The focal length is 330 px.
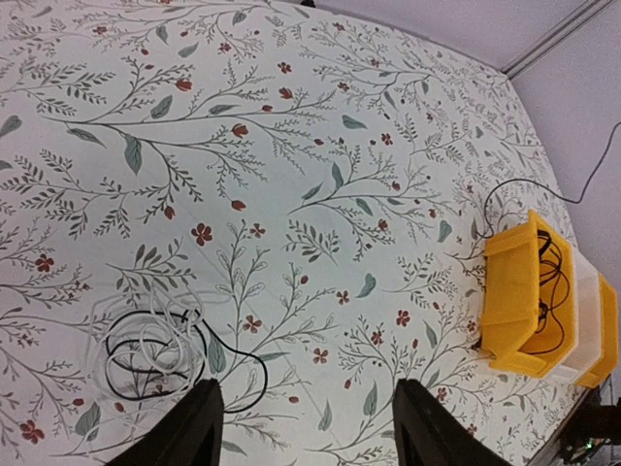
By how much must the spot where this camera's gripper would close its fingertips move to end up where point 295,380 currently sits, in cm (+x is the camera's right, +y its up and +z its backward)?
(-1.0, -6.7, -14.8)

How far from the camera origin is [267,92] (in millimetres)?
318

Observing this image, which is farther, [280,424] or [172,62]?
[172,62]

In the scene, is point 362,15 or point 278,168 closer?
point 278,168

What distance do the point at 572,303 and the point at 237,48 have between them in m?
0.51

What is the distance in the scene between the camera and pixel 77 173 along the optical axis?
0.718ft

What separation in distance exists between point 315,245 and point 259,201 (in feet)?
0.20

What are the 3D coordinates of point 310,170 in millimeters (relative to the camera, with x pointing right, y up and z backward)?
(2, 54, -309)

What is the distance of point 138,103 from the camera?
0.845ft

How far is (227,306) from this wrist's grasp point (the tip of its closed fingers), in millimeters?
159

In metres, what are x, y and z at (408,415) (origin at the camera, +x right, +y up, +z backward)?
(0.030, -0.055, -0.083)

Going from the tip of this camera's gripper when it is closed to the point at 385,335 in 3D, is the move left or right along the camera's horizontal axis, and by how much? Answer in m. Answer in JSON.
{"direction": "right", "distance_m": 0.071}

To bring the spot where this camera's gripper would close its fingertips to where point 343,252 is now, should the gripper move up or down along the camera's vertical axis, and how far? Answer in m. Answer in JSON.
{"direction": "up", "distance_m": 0.030}

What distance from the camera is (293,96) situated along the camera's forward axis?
331mm

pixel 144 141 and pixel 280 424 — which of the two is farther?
pixel 144 141

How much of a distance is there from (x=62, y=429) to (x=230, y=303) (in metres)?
0.17

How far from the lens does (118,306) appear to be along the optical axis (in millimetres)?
206

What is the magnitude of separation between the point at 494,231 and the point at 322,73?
0.31 m

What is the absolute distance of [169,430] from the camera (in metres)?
0.06

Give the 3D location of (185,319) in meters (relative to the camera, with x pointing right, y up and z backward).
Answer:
(-0.089, -0.067, -0.224)

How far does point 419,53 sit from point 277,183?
1.235 feet

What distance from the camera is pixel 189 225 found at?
24.7 centimetres

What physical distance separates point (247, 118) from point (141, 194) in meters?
0.12

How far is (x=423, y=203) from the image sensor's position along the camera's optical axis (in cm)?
35.9

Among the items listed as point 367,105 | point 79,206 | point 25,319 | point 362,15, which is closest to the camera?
point 25,319

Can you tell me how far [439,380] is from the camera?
0.29m

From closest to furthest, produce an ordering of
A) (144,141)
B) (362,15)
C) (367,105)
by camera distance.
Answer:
(144,141) → (367,105) → (362,15)
